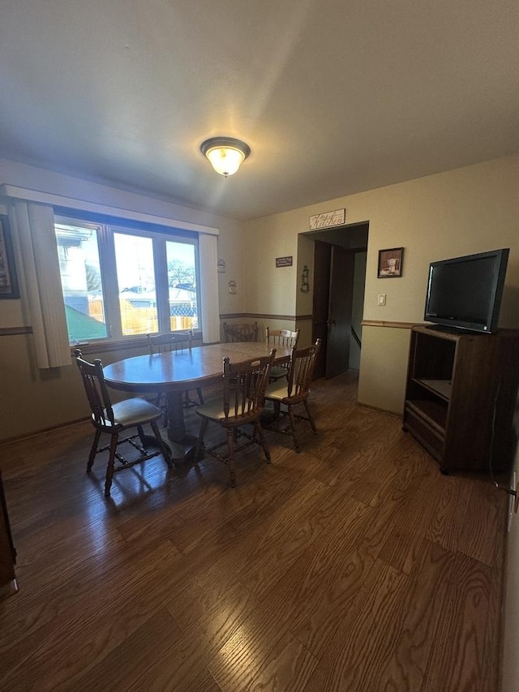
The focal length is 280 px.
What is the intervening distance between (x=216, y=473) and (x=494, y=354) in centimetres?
205

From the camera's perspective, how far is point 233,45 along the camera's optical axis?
4.04 ft

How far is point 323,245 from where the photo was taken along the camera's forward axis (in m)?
3.96

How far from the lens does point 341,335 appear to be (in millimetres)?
4434

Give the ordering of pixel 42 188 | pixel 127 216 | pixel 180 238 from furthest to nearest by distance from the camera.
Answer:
pixel 180 238, pixel 127 216, pixel 42 188

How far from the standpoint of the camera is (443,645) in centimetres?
101

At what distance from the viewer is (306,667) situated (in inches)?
37.4

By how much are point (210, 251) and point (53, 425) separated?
8.59ft

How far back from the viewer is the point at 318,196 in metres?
3.16

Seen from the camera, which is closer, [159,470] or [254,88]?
[254,88]

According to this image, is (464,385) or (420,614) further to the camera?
(464,385)

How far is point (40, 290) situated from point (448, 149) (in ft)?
11.5

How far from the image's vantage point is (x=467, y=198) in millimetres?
2355

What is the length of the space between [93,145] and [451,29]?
7.38 feet

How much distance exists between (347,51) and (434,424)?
7.63 feet

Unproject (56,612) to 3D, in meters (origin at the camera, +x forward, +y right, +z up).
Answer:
(1.12, -0.82, -1.07)

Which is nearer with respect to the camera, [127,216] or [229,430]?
[229,430]

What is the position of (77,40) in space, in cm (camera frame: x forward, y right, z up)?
(121, -79, 133)

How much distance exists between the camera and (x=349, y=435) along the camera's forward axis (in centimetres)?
252

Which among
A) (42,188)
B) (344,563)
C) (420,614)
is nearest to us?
(420,614)

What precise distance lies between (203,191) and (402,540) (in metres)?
3.41

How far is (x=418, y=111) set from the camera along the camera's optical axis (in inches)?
65.6

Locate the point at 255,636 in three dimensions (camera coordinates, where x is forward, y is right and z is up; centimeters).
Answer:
(104, -1, -109)
